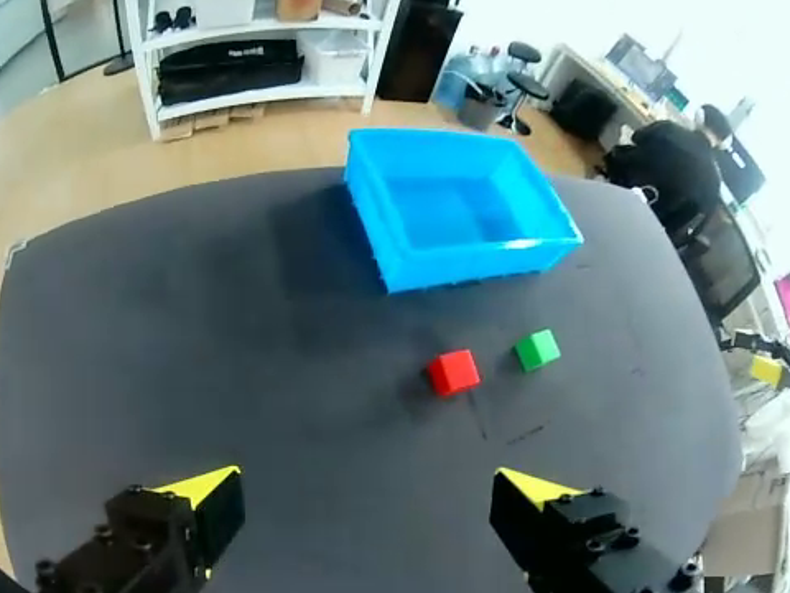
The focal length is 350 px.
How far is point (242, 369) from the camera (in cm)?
27.2
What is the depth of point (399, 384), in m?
0.293
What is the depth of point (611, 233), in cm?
46.0
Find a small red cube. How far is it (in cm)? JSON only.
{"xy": [455, 373], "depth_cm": 27.4}
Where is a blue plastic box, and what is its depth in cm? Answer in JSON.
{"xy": [455, 206], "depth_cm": 37.9}
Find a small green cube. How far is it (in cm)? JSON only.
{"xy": [539, 348], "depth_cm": 30.0}
